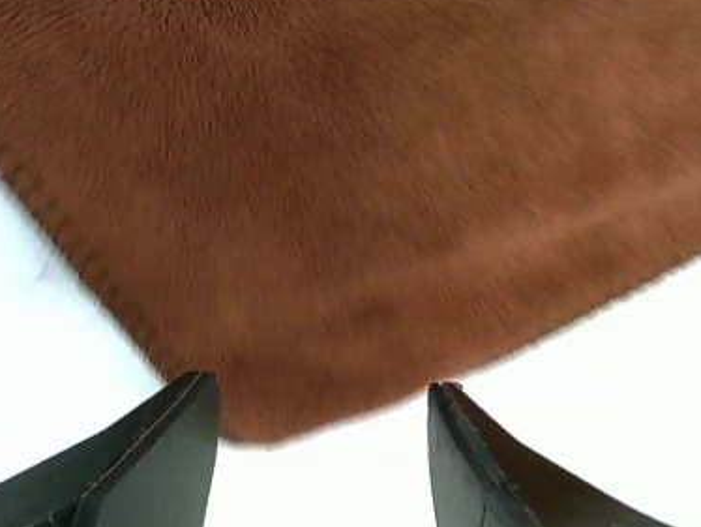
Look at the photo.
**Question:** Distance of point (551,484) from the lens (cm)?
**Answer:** 8.8 cm.

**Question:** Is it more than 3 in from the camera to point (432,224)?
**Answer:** Yes.

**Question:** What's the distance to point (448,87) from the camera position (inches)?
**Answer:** 5.6 in.

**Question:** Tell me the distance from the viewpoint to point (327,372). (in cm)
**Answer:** 18.5 cm.

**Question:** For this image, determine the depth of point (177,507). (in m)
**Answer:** 0.115 m.

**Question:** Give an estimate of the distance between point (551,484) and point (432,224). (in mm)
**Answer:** 82 mm.

